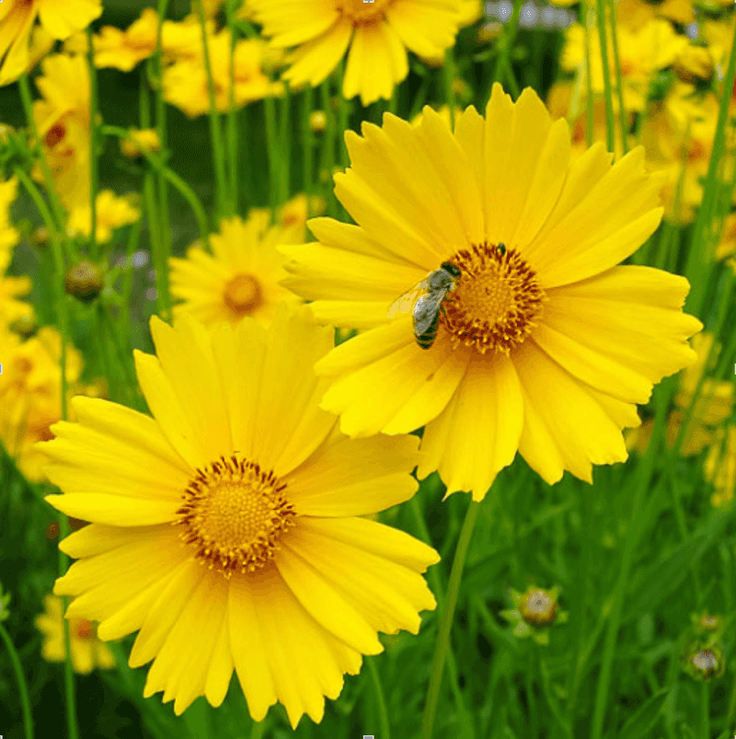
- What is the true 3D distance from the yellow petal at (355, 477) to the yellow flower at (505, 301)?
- Around 3.4 centimeters.
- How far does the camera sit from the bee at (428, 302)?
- Around 23.1 centimeters.
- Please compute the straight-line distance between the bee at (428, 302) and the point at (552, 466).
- Around 2.9 centimeters.
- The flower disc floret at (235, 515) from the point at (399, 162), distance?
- Around 5.8 centimeters.
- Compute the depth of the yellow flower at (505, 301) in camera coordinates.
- Around 24.3 centimeters.
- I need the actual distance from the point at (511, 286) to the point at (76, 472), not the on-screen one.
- Around 6.9 centimeters.
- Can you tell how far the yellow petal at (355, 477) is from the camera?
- Around 23.9 centimeters.
